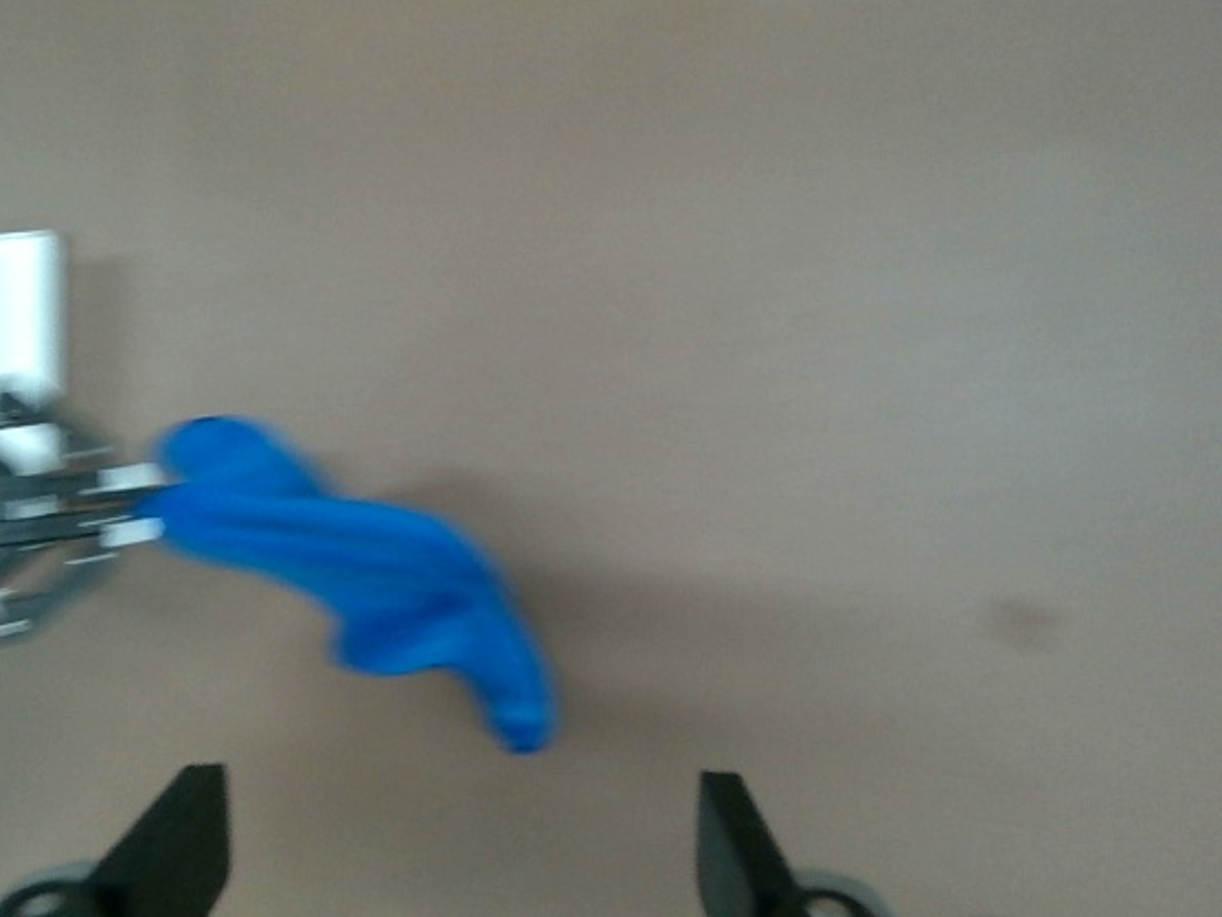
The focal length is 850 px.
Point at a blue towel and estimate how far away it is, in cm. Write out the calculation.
Pixel: (415, 597)
Endpoints: (180, 483), (544, 672)
Apparent span = √((544 − 180)² + (672 − 483)²) = 410 px
Actual span ≈ 22.6 cm
Depth = focal length × actual span / apparent span = 850 × 22.6 / 410 = 46.9 cm
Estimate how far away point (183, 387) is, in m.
0.61
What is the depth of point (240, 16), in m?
0.58
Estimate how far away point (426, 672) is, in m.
0.56
